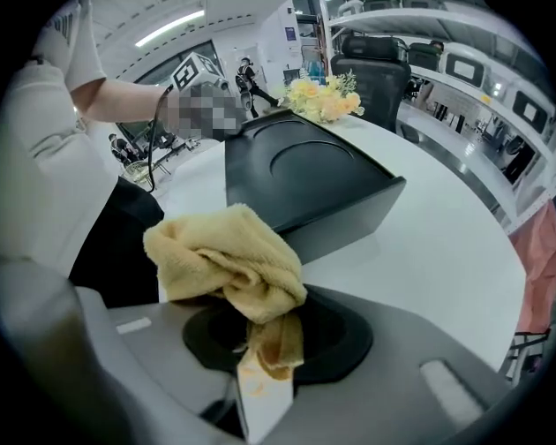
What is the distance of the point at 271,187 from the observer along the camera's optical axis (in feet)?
0.39

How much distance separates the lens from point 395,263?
4.78 inches

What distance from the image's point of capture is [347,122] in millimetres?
305

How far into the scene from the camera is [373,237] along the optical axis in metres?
0.14

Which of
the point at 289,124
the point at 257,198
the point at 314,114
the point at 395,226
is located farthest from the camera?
the point at 314,114

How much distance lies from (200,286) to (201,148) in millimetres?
3313

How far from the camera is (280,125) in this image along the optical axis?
18.9 centimetres

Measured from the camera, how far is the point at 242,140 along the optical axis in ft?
0.62

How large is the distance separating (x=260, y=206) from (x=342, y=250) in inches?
4.23

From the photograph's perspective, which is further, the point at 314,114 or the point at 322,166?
the point at 314,114

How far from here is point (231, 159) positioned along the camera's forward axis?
0.533ft

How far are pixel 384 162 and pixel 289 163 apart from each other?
0.22 m

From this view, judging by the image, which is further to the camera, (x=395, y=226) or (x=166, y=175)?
(x=166, y=175)

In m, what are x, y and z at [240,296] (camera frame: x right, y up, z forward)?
(-0.023, -0.045, 0.074)

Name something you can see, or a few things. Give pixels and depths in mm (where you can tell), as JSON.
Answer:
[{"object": "cloth", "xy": [229, 260]}, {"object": "box", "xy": [304, 172], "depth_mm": 119}]

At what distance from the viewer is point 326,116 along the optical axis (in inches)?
10.96

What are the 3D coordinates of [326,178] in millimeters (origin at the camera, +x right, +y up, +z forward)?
(43, 38, 109)

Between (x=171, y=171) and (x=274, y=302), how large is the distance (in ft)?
10.98
